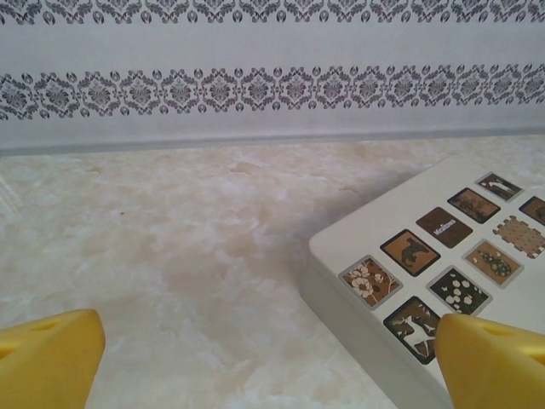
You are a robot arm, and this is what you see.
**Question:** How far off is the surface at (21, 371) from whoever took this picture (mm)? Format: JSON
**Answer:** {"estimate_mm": 65}

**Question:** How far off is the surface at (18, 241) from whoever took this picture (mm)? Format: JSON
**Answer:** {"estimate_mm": 393}

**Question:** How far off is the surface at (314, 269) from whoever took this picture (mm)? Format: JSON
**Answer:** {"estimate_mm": 300}

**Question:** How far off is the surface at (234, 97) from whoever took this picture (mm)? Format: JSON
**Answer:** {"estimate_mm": 527}

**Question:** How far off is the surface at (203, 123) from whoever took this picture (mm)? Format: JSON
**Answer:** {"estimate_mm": 551}

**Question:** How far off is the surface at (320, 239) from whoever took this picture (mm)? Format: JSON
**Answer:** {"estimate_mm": 300}

